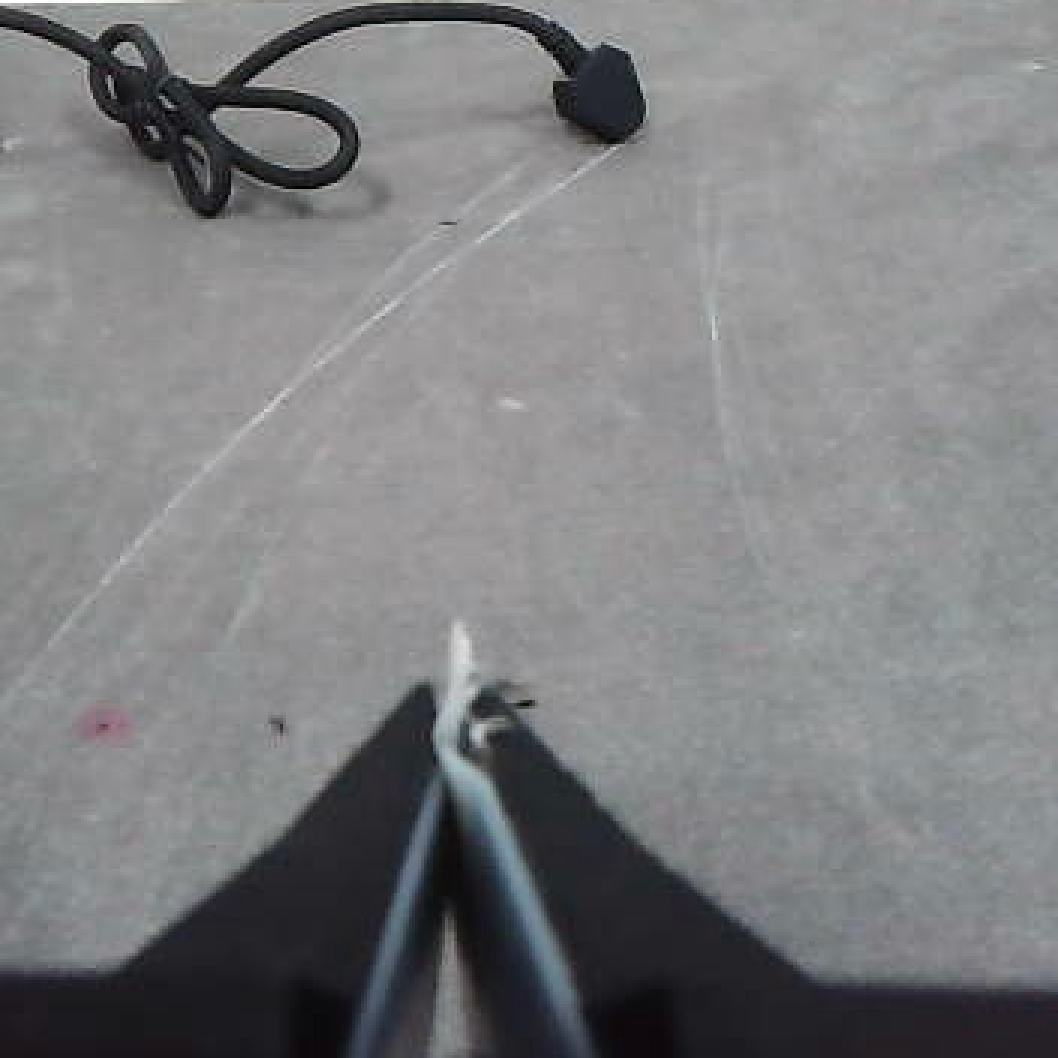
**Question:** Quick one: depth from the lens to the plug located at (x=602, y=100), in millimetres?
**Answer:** about 537 millimetres

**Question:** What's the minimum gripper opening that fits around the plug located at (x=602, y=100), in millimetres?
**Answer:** about 36 millimetres

